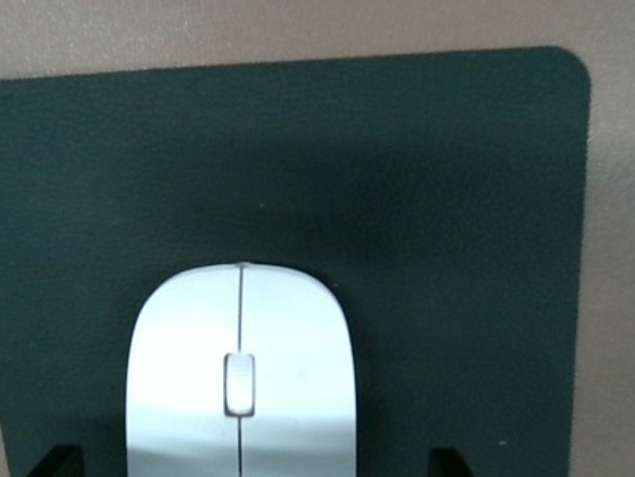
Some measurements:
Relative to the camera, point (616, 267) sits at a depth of 6.3 inches.
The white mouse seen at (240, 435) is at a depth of 5.7 inches.
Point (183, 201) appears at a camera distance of 6.0 inches.
